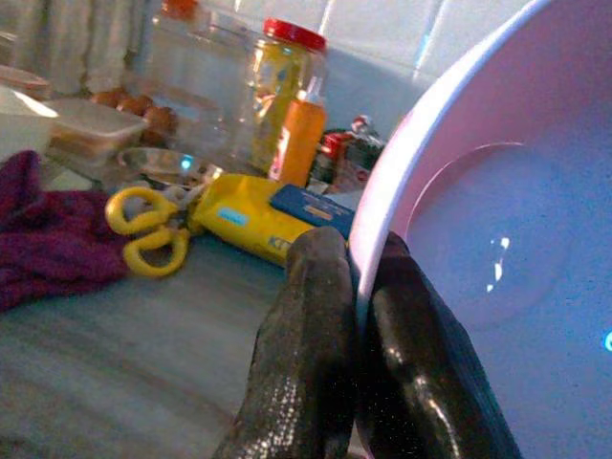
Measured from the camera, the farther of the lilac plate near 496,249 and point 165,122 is point 165,122.
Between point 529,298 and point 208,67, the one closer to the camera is point 529,298.
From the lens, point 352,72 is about 685 mm away.
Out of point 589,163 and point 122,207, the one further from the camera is point 122,207.
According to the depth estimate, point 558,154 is 127 mm from the camera.
